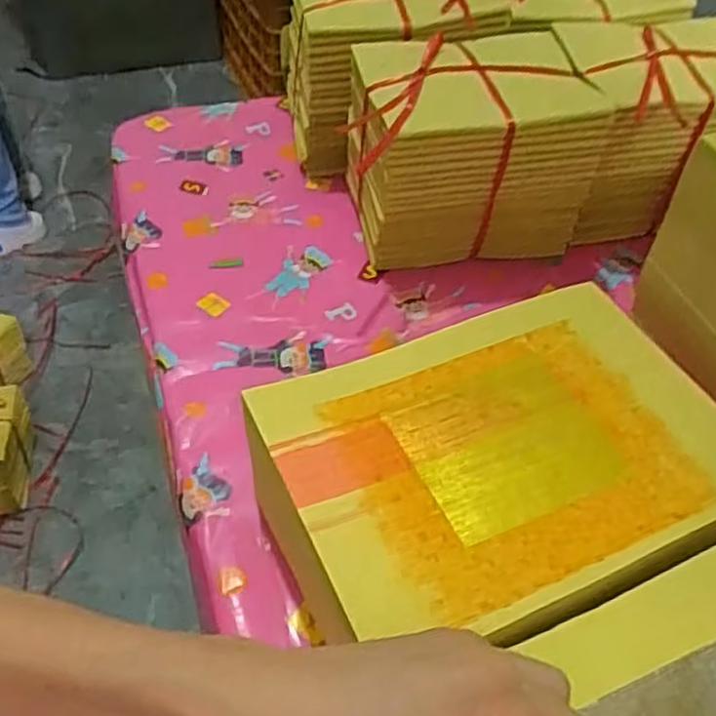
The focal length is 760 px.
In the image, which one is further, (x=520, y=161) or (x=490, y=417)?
(x=520, y=161)

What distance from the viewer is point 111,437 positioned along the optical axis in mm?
1349

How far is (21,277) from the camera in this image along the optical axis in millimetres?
1587

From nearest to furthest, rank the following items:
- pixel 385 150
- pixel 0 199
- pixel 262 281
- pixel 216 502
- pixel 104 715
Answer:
pixel 104 715 < pixel 216 502 < pixel 385 150 < pixel 262 281 < pixel 0 199

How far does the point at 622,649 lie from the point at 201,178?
492 mm

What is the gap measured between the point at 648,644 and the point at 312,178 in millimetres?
456

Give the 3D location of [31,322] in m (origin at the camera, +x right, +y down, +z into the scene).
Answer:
(-0.656, -0.072, 1.518)

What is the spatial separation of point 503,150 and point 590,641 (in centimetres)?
32.5

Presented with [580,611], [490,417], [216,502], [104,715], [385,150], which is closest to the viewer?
[104,715]

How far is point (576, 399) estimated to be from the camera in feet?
1.340

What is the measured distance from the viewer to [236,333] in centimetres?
53.3

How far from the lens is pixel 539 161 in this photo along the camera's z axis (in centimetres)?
53.2

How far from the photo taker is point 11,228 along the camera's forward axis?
1605mm

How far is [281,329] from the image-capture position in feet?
1.767

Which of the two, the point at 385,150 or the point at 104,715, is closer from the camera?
the point at 104,715

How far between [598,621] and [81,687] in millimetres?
210

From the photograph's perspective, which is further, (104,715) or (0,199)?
(0,199)

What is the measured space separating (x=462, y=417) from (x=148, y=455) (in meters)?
1.026

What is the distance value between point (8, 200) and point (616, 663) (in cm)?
158.9

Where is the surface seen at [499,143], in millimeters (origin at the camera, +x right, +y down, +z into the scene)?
(95, -144, 507)

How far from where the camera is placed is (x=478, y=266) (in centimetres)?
58.8

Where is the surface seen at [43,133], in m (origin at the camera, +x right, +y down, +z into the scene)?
(-0.829, -0.593, 1.990)

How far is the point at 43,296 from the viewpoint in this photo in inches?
61.30
